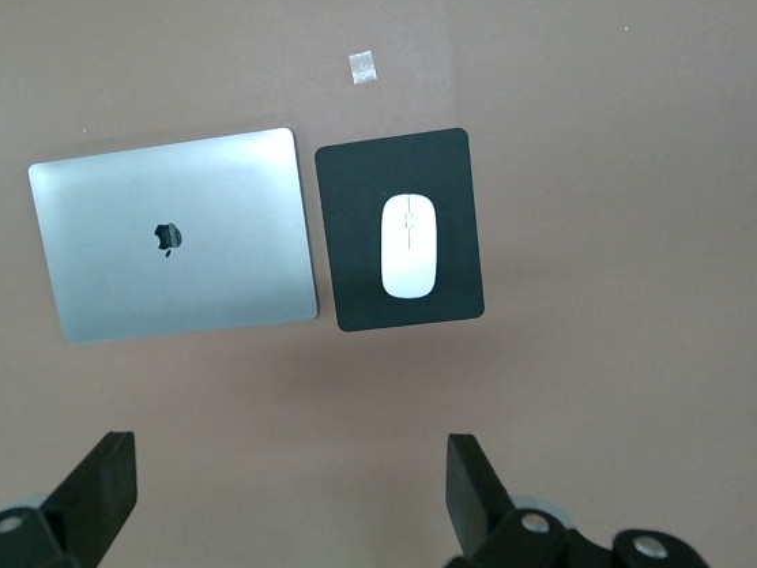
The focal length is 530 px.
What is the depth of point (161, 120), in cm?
57.6
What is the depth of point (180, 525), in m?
0.660
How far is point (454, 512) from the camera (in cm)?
14.1
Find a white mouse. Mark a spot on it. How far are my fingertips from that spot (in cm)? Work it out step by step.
Where the fingertips would meet: at (292, 446), depth ~ 16.4 cm
White mouse: at (407, 213), depth ~ 56.6 cm
Forward = object depth - fingertip depth = 56.6 - 16.4 = 40.2 cm
Right of the fingertips ~ 9.8 cm
Down from the fingertips ~ -9.8 cm
Total distance = sqrt(forward**2 + right**2 + down**2) = sqrt(40.2**2 + 9.8**2 + (-9.8)**2) = 42.5 cm
